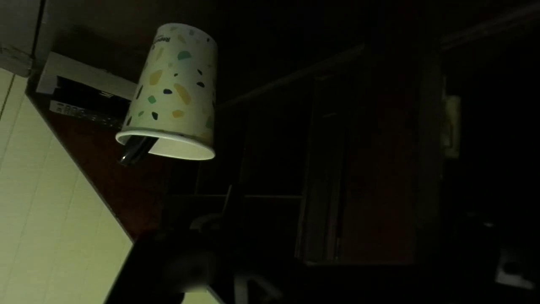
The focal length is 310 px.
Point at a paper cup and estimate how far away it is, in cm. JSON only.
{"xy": [173, 101], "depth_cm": 25.9}
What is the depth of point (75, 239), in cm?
86.0
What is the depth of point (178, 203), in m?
0.537
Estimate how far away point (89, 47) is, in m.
0.347
